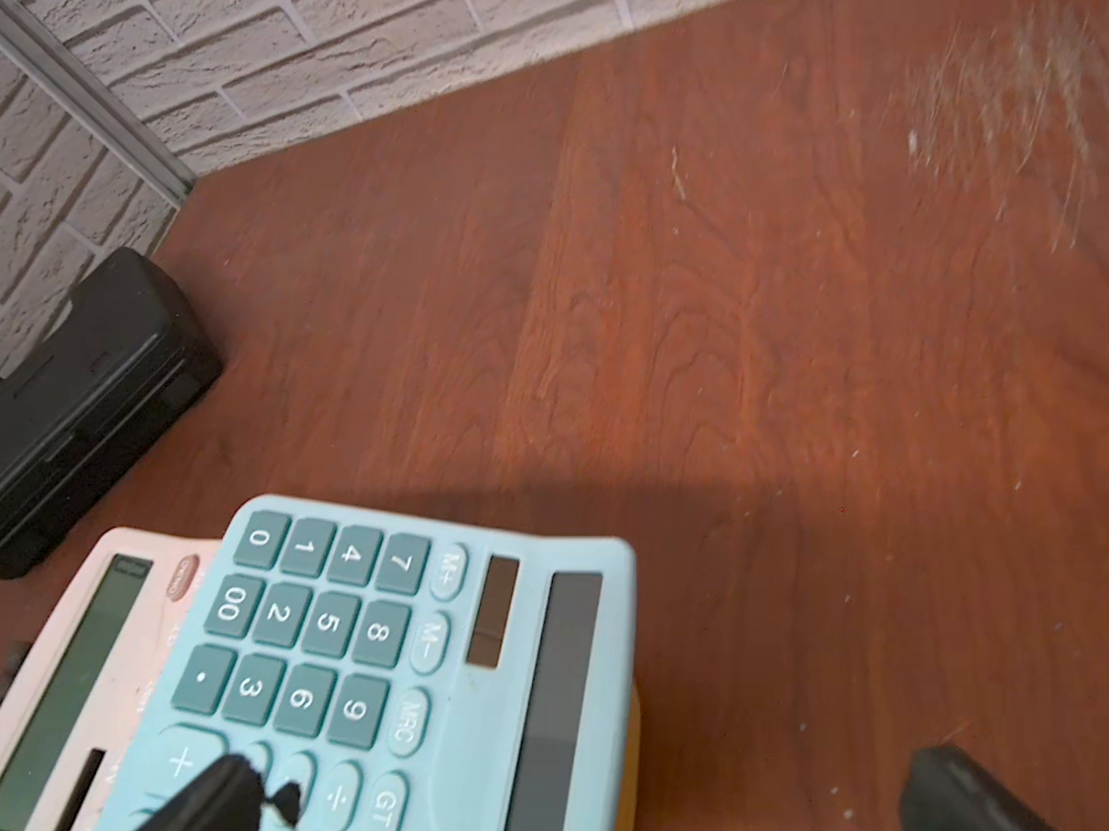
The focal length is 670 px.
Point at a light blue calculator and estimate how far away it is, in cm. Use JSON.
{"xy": [402, 655], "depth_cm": 20.6}
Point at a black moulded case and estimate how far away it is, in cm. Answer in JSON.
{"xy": [40, 437], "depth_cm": 49.9}
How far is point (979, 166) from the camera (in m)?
0.362
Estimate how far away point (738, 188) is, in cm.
42.6
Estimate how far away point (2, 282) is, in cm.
68.1
